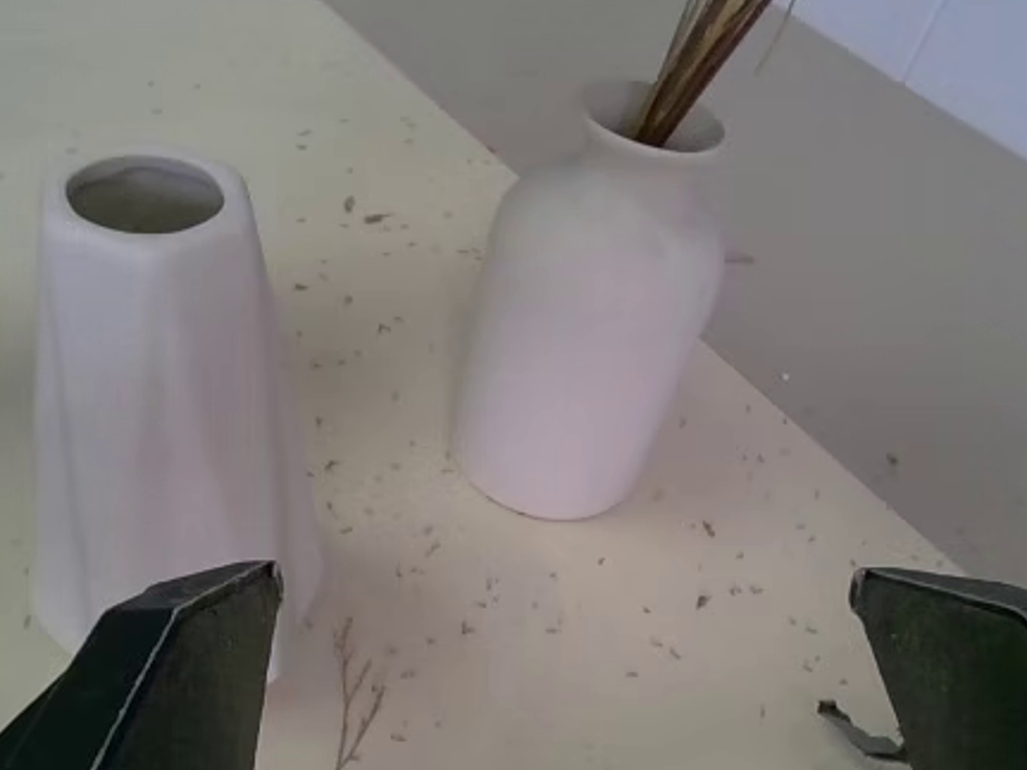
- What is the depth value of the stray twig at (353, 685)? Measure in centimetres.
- 28.3 cm
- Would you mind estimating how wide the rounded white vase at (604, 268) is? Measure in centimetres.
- 7.1 cm
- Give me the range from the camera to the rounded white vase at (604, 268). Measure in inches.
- 10.6 in
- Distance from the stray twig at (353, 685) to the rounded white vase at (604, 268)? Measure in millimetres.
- 143 mm
